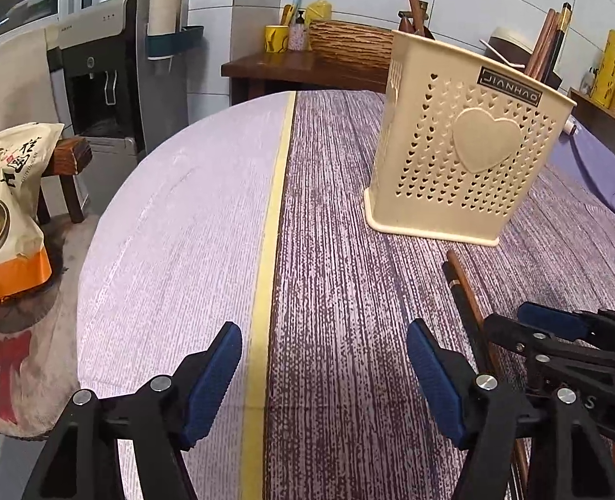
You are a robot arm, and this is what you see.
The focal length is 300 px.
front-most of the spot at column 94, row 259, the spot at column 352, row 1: The spot at column 94, row 259.
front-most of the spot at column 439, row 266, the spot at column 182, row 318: The spot at column 182, row 318.
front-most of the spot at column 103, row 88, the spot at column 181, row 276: The spot at column 181, row 276.
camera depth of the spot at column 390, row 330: 176 mm.
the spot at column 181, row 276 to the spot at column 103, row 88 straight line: 801 mm.
